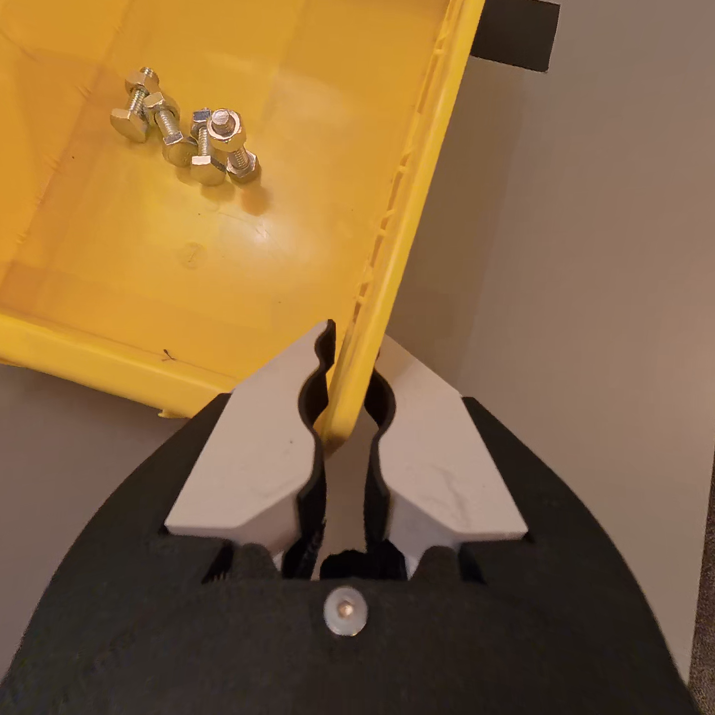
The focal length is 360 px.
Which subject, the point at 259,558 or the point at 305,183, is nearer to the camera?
the point at 259,558

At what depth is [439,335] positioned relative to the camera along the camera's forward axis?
191 millimetres

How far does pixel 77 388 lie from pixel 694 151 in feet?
1.175

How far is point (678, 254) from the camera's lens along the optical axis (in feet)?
0.660

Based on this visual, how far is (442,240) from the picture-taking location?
0.200 metres

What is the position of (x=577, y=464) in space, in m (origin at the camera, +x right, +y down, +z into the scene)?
(0.108, 0.053, 0.182)

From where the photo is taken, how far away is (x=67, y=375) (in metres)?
0.132

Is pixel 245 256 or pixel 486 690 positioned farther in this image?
pixel 245 256

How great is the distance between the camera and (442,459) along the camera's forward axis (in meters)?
0.078

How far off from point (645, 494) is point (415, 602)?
0.188 metres

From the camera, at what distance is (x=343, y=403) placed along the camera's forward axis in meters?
0.100

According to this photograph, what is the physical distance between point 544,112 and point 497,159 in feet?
0.133

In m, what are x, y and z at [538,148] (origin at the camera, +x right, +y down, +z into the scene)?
(0.101, -0.117, 0.209)

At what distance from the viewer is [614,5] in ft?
0.740

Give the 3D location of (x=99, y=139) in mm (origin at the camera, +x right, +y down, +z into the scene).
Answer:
(-145, -122, 199)

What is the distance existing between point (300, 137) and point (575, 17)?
18.0 centimetres

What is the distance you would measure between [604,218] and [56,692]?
26.1 centimetres

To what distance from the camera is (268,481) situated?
0.071 metres

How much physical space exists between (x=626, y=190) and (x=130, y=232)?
272mm

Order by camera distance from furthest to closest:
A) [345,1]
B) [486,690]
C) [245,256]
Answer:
[345,1] → [245,256] → [486,690]

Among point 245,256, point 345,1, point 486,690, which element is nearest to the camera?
point 486,690

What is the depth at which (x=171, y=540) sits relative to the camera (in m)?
0.060
